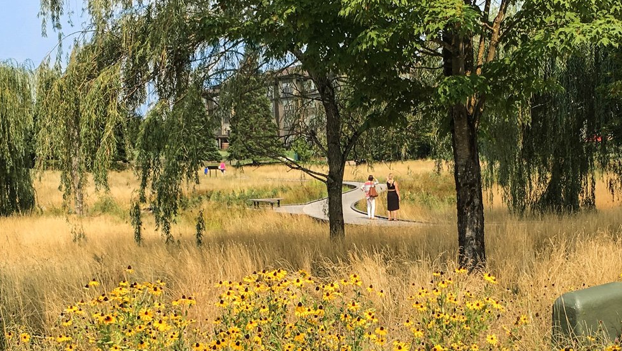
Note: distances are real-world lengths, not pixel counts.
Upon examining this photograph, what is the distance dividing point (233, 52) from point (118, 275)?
4.00 m

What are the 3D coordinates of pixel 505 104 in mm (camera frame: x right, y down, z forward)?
(2146, -786, 8010)

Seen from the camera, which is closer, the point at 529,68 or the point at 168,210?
the point at 529,68

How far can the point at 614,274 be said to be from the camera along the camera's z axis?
717cm

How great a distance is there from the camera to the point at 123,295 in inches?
205

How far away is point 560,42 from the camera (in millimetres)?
6490

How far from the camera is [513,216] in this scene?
1641 cm

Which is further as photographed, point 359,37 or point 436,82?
point 436,82

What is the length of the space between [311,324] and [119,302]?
1.41 m

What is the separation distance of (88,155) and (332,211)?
376 centimetres

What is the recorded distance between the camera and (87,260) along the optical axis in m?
10.1

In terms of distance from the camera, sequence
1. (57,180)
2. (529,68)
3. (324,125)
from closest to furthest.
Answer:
(529,68)
(324,125)
(57,180)

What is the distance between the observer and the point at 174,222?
36.3 feet

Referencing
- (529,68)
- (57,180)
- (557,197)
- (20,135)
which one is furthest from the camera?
(57,180)

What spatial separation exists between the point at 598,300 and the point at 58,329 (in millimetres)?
4336

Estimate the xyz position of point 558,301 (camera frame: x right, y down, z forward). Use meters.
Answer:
(1.79, 0.91, 5.22)

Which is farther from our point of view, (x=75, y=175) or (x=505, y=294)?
(x=75, y=175)

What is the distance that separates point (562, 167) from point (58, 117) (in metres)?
10.5

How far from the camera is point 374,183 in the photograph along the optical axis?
2407cm

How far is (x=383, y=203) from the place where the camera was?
3127 centimetres

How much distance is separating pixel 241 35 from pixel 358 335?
16.7 ft

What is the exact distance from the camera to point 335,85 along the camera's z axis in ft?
40.8

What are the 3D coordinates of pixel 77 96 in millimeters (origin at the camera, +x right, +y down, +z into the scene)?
(-3581, -1221, 11789)
